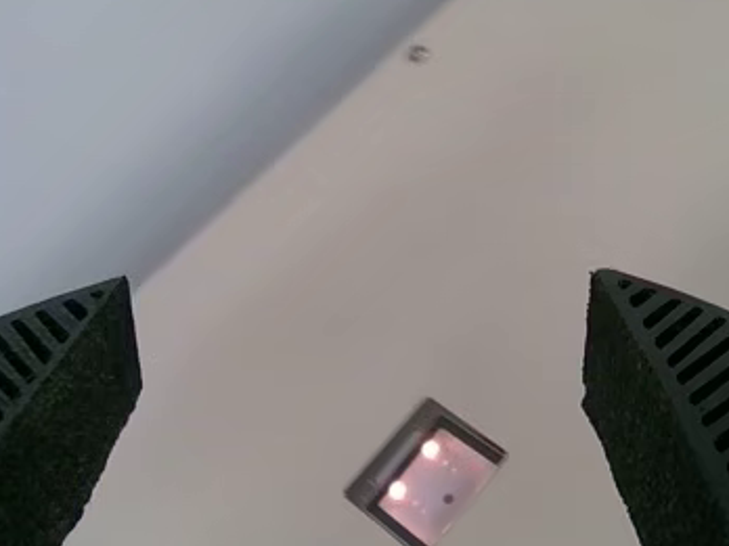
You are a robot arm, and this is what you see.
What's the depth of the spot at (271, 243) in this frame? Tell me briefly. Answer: From the viewpoint of this photo, the spot at (271, 243) is 49.3 cm away.
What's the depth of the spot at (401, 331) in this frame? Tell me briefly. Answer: From the viewpoint of this photo, the spot at (401, 331) is 42.9 cm away.
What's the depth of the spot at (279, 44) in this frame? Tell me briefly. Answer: From the viewpoint of this photo, the spot at (279, 44) is 55.7 cm away.
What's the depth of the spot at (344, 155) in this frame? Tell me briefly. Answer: From the viewpoint of this photo, the spot at (344, 155) is 52.2 cm away.
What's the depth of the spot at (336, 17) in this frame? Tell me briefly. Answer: From the viewpoint of this photo, the spot at (336, 17) is 57.8 cm away.
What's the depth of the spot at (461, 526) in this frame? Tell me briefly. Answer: From the viewpoint of this photo, the spot at (461, 526) is 35.7 cm away.
